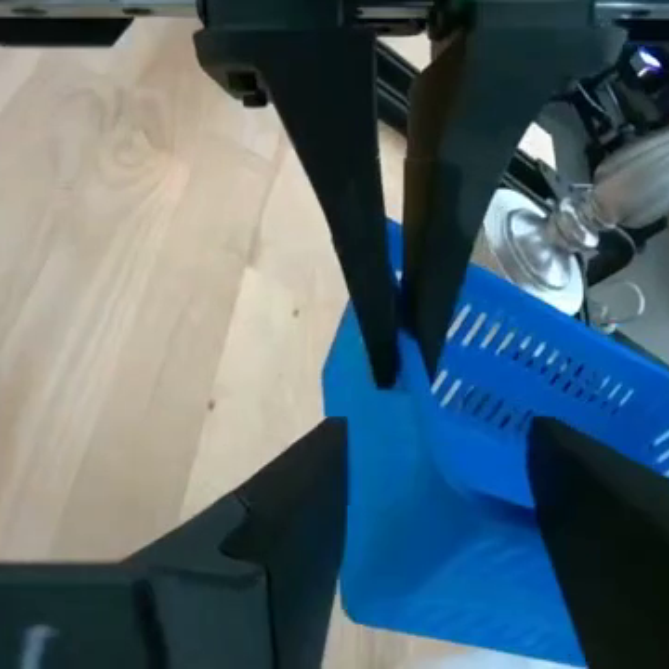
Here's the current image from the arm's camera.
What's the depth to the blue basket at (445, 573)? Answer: 11.4 cm.
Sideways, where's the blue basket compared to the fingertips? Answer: 0.2 cm right.
